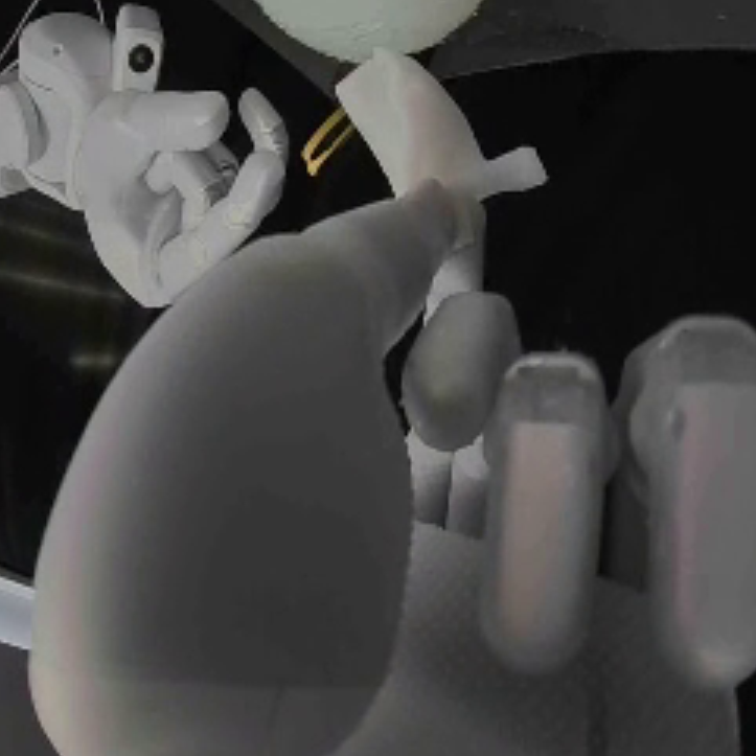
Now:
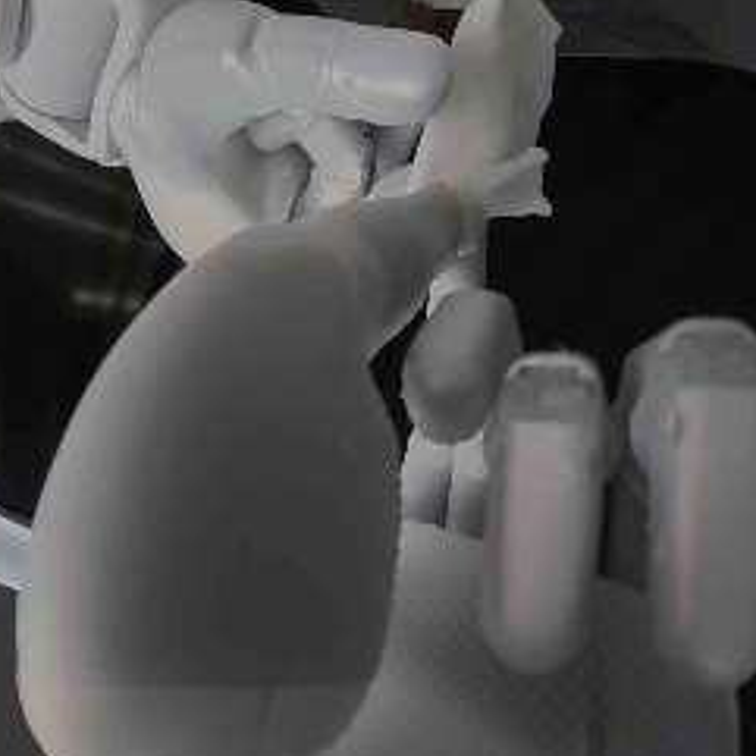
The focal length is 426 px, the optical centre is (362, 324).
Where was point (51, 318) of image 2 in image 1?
[53, 384]
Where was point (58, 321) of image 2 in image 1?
[60, 387]
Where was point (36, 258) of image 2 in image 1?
[33, 328]
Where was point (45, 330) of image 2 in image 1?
[48, 397]
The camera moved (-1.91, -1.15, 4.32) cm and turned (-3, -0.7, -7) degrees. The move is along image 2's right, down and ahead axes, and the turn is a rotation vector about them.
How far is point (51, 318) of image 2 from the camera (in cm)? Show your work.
Same point in image 1: (53, 384)
Lens distortion: too large to triangulate
Depth by eye ≈ 90.7 cm
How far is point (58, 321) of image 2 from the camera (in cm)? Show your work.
Same point in image 1: (60, 387)
Lens distortion: too large to triangulate
Depth by eye ≈ 91.8 cm
